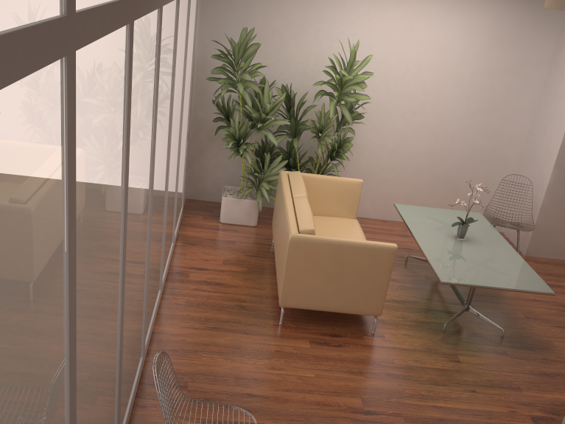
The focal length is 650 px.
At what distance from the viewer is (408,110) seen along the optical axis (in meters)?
7.70

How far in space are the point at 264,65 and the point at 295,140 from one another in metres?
1.01

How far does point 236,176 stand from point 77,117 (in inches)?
233

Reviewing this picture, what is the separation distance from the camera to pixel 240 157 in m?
7.79

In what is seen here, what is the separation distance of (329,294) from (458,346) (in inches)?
46.5

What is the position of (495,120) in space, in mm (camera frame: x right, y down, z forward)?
(2451, -1040, 7792)

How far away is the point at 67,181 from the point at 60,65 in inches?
13.0

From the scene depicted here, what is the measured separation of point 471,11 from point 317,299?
3.95 meters

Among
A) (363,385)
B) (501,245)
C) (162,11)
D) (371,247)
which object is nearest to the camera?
(162,11)

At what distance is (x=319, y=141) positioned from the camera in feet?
23.2

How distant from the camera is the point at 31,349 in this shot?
162cm

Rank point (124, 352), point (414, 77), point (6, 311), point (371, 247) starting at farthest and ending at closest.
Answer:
1. point (414, 77)
2. point (371, 247)
3. point (124, 352)
4. point (6, 311)

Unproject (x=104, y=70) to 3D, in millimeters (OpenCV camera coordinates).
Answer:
(-618, -490, 2288)

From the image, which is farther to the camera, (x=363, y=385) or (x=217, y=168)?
(x=217, y=168)

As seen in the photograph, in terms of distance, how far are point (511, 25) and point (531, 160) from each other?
1.52m

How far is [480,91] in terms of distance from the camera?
767 centimetres

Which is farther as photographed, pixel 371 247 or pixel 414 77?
pixel 414 77

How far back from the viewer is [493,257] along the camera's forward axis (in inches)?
231

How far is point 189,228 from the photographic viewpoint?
7.03m

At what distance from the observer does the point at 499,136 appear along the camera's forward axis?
787 cm

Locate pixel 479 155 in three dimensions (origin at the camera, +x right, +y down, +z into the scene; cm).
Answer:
(232, -65, 793)

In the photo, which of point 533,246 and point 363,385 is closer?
point 363,385

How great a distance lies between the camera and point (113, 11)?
2322 mm
